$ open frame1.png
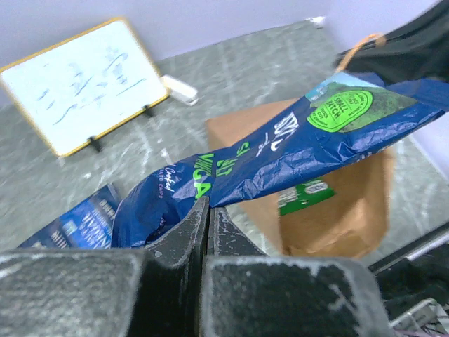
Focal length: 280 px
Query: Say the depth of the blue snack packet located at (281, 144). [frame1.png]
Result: Roughly 0.140m
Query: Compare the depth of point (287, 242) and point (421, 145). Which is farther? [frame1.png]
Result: Point (421, 145)
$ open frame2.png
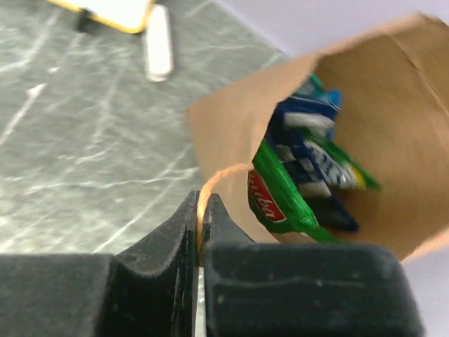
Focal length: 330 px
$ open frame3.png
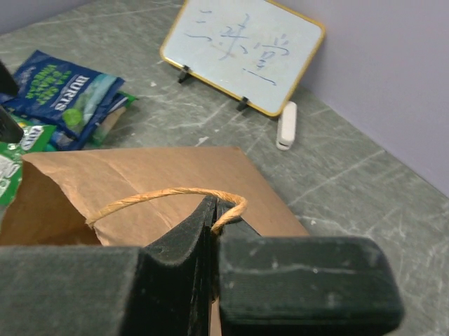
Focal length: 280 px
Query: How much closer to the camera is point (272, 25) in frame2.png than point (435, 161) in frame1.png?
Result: 0.150m
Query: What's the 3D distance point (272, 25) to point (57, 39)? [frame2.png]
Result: Roughly 0.334m
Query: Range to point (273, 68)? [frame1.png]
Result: Roughly 0.784m
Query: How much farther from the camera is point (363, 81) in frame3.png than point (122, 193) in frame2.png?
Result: 0.112m
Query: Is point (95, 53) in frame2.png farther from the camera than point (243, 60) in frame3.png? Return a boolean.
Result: False
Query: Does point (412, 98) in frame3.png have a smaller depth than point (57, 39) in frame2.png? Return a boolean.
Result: False
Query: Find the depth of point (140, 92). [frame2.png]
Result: Roughly 0.466m
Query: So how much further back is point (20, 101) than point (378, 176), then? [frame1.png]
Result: Roughly 0.153m
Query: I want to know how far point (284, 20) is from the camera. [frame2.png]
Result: Roughly 0.520m
